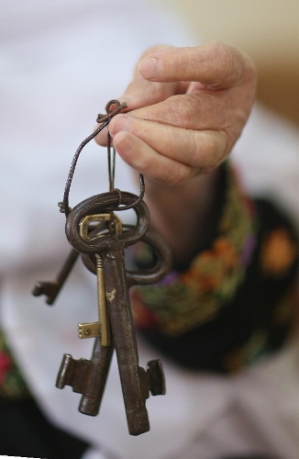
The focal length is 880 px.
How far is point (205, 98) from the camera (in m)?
0.543
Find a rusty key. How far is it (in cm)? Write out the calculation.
Pixel: (121, 300)
Edges: (101, 195), (145, 431)
Size in the image = √((145 - 101)² + (431 - 195)²) = 240 px
Real size ≈ 13.2 cm
Depth = focal length · real size / size in the image = 880 · 13.2 / 240 = 48.4 cm
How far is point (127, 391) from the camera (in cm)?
48.2
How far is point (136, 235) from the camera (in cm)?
50.3
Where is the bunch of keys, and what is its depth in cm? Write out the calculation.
Pixel: (112, 293)
Edges: (106, 106), (131, 433)
Size in the image = √((131 - 106)² + (433 - 106)²) = 328 px
Real size ≈ 18.3 cm
Depth = focal length · real size / size in the image = 880 · 18.3 / 328 = 49.1 cm
